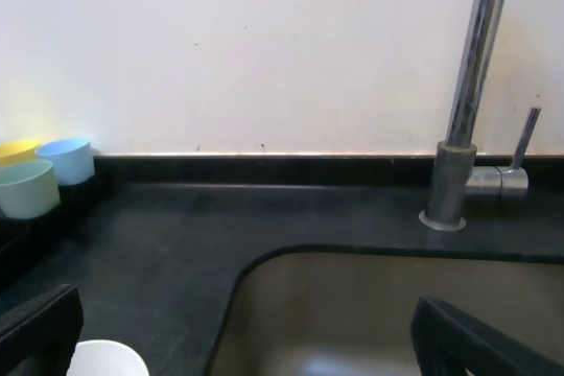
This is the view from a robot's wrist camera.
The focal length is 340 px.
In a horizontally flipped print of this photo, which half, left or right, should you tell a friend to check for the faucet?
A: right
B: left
B

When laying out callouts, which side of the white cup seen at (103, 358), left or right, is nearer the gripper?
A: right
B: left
A

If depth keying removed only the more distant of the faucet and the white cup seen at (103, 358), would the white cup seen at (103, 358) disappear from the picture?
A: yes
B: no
B

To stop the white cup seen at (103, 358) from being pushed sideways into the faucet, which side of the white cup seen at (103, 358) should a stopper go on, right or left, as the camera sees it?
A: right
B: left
A

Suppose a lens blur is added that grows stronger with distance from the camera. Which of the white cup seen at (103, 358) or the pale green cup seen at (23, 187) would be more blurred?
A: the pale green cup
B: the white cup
A

